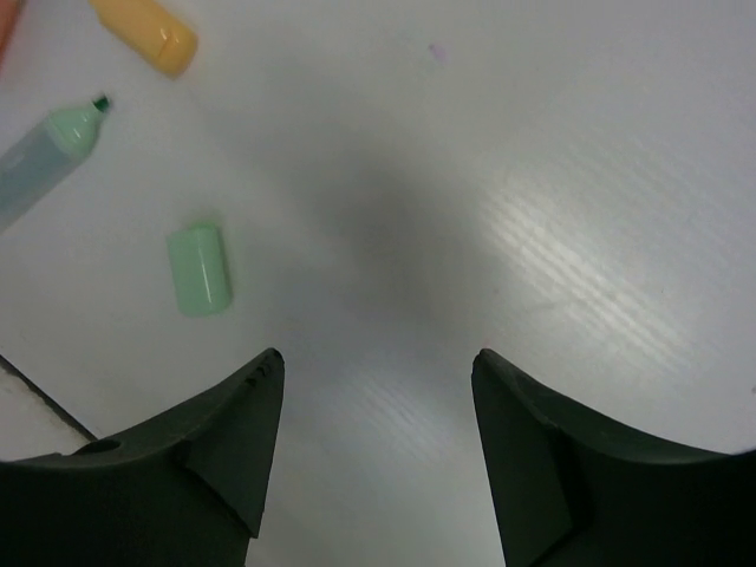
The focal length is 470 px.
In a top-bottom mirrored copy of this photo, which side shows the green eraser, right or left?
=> left
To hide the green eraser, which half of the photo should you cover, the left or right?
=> left
